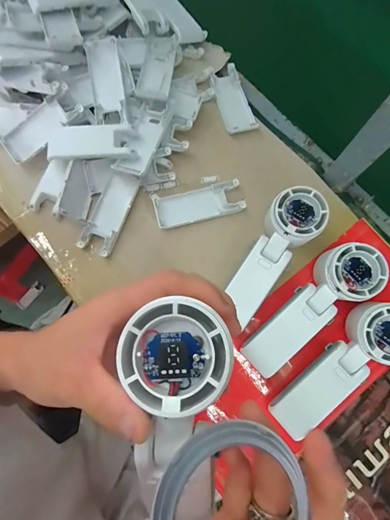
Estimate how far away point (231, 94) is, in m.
0.38
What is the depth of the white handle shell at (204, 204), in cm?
35.4
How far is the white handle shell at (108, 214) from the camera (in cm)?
35.0
